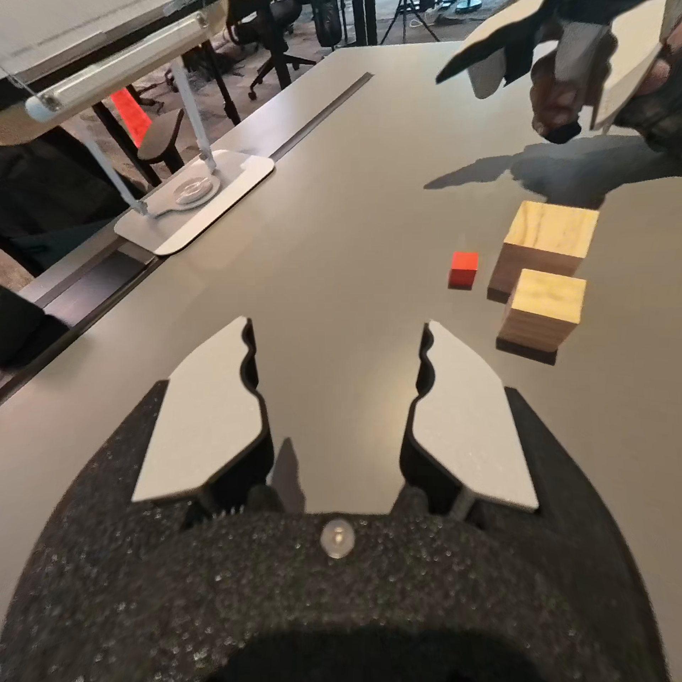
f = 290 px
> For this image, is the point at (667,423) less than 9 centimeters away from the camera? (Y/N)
N.
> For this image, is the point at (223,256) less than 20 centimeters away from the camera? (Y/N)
N.
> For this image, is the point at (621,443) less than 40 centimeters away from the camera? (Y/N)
Y.
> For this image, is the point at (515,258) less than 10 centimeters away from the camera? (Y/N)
N.
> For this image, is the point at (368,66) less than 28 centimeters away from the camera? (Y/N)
N.
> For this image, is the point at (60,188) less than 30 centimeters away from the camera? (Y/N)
N.
